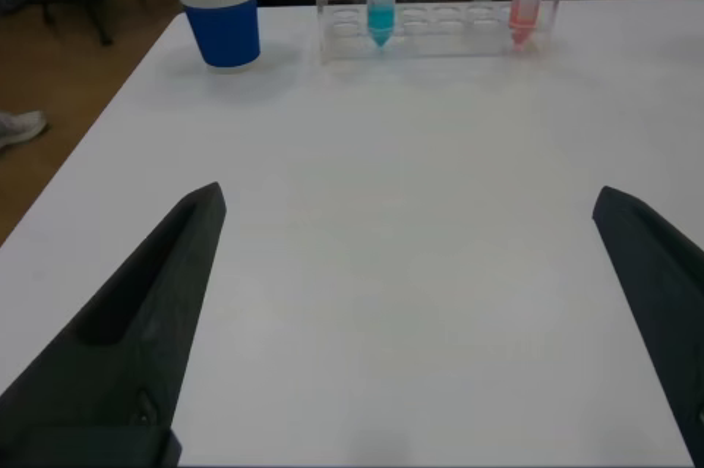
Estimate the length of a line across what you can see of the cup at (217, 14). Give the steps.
True span ≈ 6.4 cm
Endpoints: (187, 16), (256, 12)
Apparent span = √((256 − 187)² + (16 − 12)²) = 69 px
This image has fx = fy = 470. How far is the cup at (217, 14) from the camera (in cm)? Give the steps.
Depth = focal length × true span / apparent span = 470 × 6.4 / 69 = 43.6 cm
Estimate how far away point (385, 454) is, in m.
0.21
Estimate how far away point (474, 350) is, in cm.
25.0
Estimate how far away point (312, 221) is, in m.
0.32
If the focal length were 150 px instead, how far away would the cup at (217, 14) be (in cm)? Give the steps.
Depth = focal length × true span / apparent span = 150 × 6.4 / 69 = 13.9 cm
